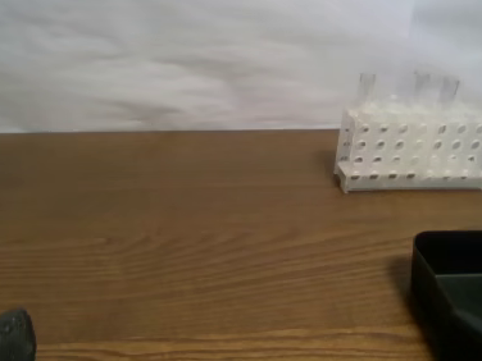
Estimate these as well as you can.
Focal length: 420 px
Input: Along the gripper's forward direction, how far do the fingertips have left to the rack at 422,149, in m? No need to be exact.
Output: 0.38m.
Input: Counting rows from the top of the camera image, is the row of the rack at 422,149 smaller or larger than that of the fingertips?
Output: Smaller.
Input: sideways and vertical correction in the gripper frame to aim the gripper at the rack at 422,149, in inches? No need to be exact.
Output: 8in right / 4in down.
